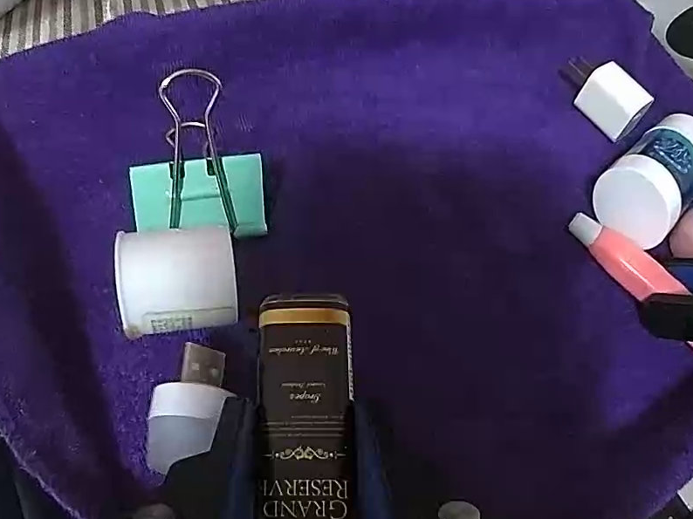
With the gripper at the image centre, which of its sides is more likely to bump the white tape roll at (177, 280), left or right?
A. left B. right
A

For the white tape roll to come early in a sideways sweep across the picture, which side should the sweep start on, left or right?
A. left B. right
A

